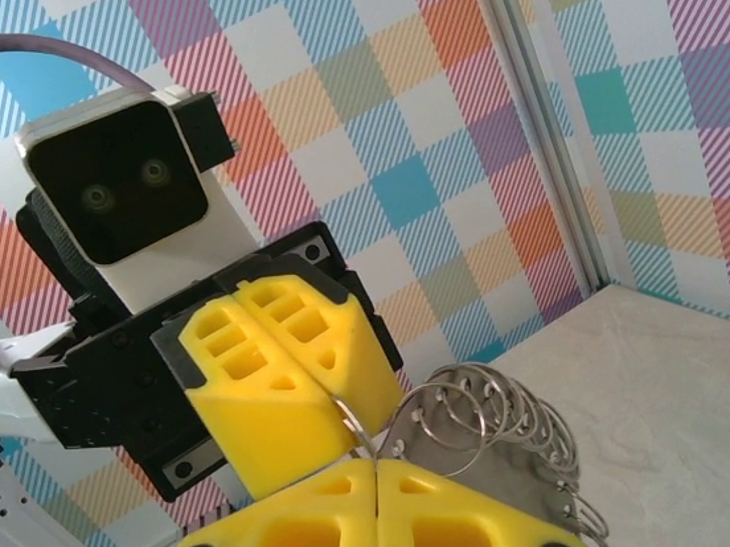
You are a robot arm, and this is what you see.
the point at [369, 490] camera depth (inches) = 3
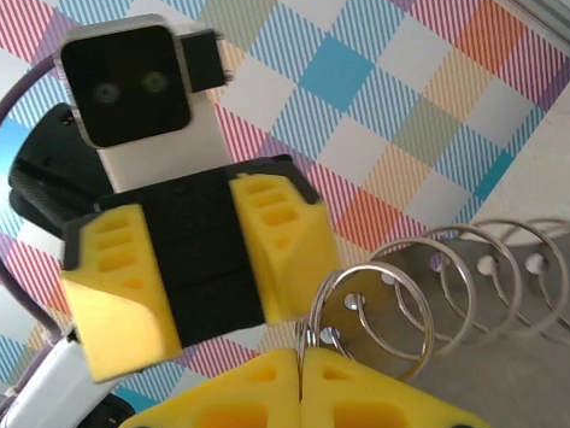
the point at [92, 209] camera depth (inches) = 10
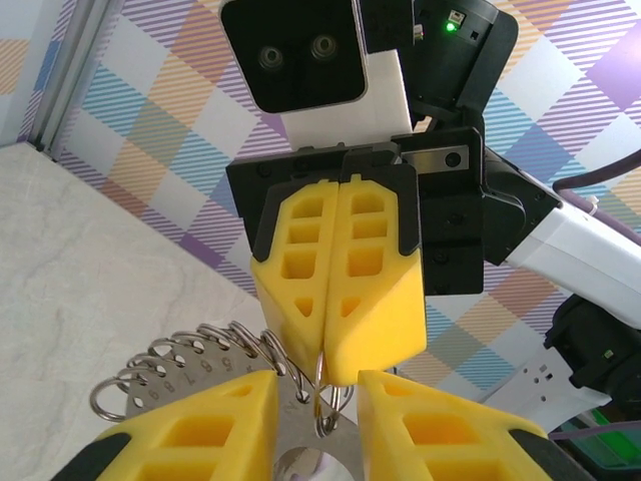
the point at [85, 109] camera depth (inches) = 27
